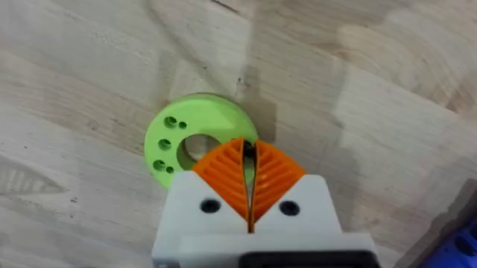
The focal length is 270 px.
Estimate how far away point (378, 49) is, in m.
0.192
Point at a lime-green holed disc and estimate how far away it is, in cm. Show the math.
Location: (179, 138)
Edges: (144, 158), (239, 107)
Apparent span = √((239 − 144)² + (158 − 107)²) = 108 px
Physical span ≈ 8.3 cm
Depth = focal length × physical span / apparent span = 270 × 8.3 / 108 = 20.8 cm
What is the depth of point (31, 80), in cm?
20.8
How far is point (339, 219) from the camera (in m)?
0.256
